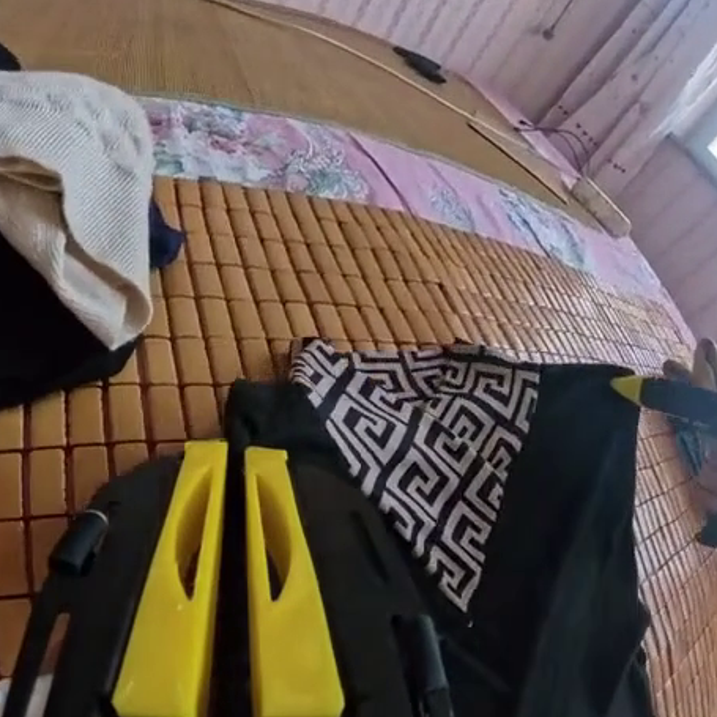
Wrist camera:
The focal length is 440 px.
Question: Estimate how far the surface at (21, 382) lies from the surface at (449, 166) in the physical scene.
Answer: 757 mm.

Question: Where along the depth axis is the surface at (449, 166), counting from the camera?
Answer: 772 mm.

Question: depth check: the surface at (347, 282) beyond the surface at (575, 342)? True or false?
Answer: False.

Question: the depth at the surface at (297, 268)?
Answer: 402 mm.

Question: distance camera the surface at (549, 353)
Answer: 550 mm.

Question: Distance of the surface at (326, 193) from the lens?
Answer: 510 mm.

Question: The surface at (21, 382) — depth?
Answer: 206 mm.

